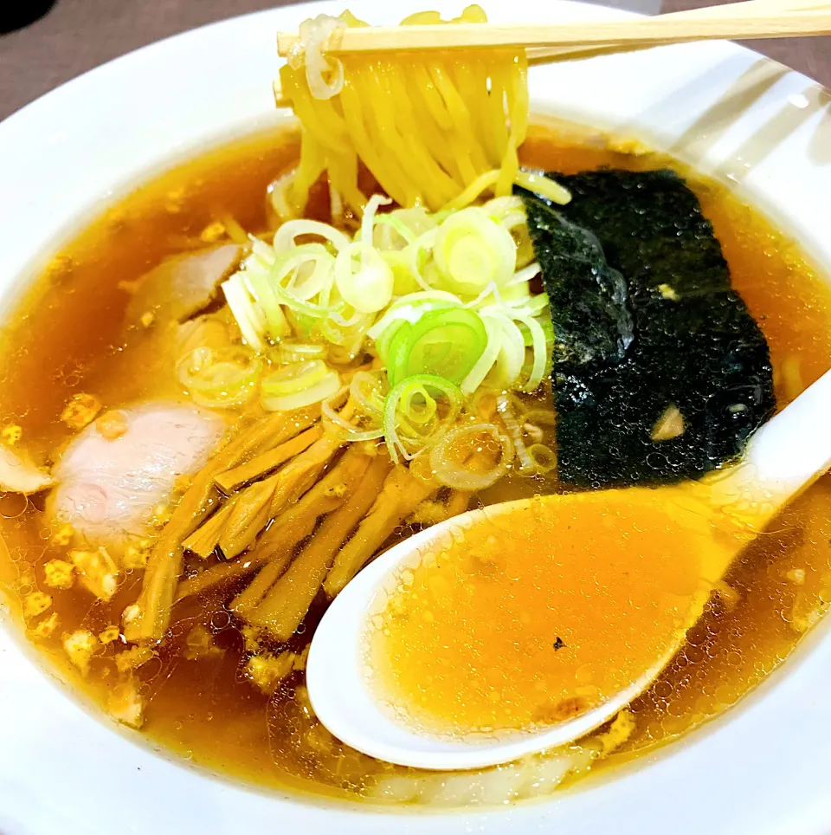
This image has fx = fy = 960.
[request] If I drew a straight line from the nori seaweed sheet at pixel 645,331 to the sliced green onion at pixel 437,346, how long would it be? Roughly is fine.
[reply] 0.04m
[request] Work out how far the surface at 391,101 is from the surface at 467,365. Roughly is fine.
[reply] 0.06m
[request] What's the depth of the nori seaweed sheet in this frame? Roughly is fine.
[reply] 0.20m
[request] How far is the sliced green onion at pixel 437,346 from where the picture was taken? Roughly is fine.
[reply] 0.19m
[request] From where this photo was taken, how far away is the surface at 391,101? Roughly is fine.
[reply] 0.20m
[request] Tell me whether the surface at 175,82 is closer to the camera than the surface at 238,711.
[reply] No
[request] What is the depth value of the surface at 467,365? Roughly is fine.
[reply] 0.19m
